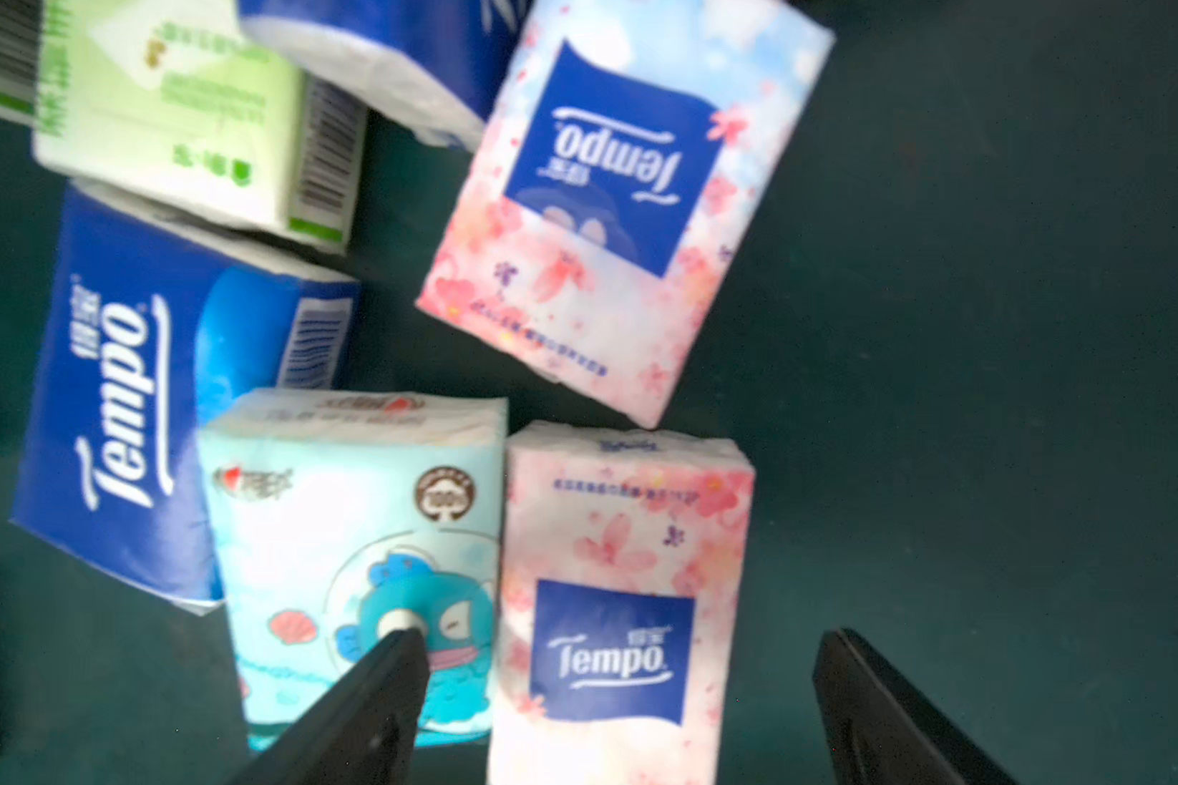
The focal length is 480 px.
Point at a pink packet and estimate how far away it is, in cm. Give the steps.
Pixel: (622, 537)
Edge pixels: (499, 600), (733, 631)
Size in the image = √((733 - 499)² + (631 - 600)²) = 236 px
True size ≈ 5.0 cm
Depth = focal length × true size / size in the image = 480 × 5.0 / 236 = 10.2 cm
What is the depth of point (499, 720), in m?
0.105
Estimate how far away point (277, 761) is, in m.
0.064
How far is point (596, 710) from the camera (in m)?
0.105
